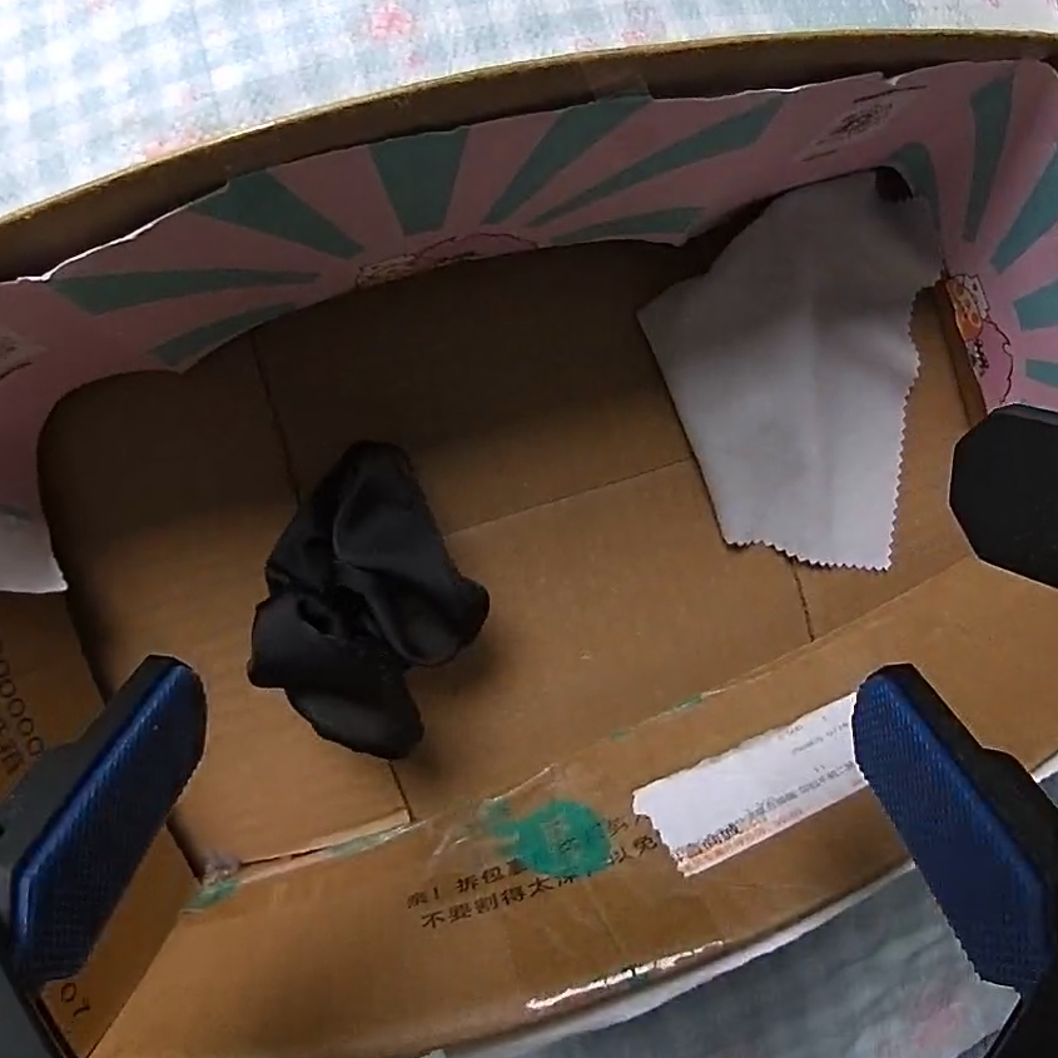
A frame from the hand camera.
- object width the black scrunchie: 4.9 cm
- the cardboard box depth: 15.0 cm
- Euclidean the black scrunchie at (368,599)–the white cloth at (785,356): 12.4 cm
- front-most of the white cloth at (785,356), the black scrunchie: The black scrunchie
